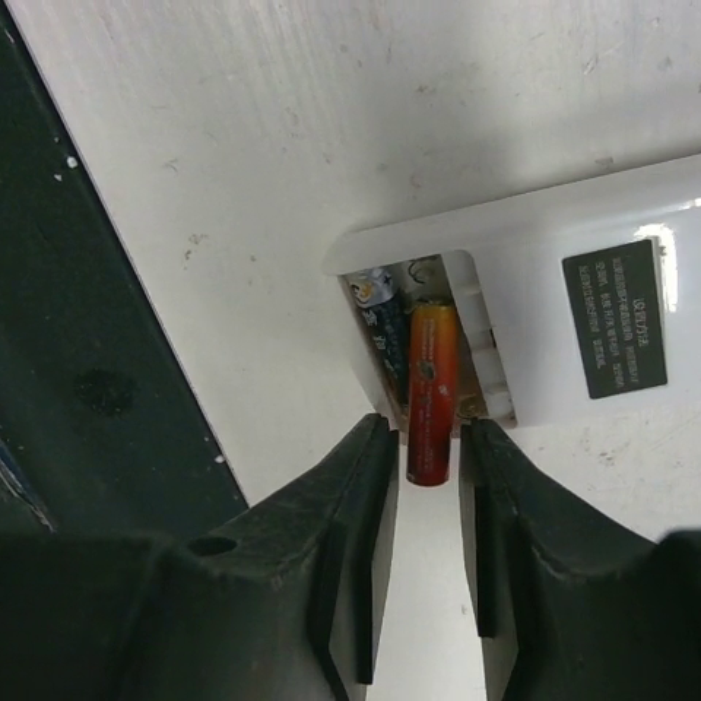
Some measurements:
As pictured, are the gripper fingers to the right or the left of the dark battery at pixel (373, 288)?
Right.

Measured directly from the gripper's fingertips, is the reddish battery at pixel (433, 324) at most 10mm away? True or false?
False.

